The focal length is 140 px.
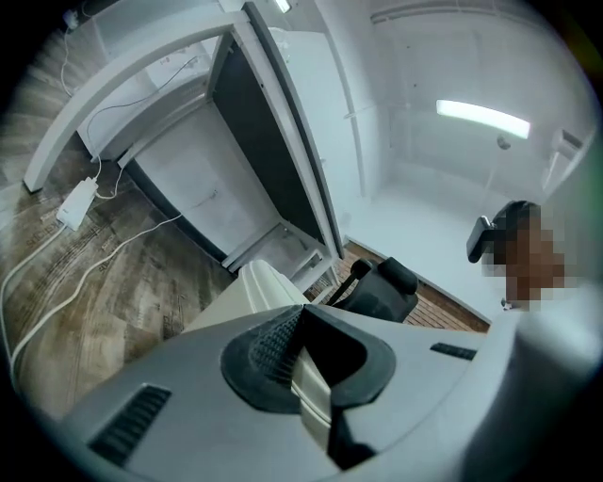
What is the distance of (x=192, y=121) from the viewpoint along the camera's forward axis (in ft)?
2.069

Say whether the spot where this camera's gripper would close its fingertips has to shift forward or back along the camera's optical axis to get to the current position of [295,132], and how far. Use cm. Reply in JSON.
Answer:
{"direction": "forward", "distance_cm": 27.4}

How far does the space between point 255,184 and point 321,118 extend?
3.178ft

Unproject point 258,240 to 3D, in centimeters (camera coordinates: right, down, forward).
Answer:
(-41.7, 3.3, 132.0)

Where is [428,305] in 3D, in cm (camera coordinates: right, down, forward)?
(144.1, 78.8, 122.9)

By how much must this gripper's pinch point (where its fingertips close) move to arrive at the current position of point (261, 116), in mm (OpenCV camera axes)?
(-164, -513, 324)

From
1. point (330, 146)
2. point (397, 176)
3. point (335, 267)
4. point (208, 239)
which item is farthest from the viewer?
point (397, 176)

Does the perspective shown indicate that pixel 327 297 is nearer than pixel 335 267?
Yes

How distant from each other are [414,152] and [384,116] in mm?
795

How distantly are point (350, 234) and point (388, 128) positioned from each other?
194.3cm

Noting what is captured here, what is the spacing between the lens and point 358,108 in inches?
52.83

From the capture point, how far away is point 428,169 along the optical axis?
72.99 inches

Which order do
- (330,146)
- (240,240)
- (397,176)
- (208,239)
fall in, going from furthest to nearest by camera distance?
(397,176) → (330,146) → (240,240) → (208,239)

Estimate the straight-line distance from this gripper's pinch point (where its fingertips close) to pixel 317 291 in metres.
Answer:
1.877

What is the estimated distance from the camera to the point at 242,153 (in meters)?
0.931

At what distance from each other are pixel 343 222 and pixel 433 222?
1393 mm

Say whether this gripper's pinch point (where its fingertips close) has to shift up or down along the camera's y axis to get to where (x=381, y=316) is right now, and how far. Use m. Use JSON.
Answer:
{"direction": "down", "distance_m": 0.499}

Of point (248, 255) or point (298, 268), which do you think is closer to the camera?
point (298, 268)

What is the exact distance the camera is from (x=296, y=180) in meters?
0.595

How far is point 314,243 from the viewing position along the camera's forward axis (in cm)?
103.1

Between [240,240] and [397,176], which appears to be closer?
[240,240]

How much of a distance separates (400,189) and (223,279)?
9.962 feet

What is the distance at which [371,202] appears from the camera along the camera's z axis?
2350 mm

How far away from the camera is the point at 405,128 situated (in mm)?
1688

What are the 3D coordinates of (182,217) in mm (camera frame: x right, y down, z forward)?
(-886, -141, 866)

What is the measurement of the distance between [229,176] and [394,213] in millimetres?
2302

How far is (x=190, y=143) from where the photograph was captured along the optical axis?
2.283ft
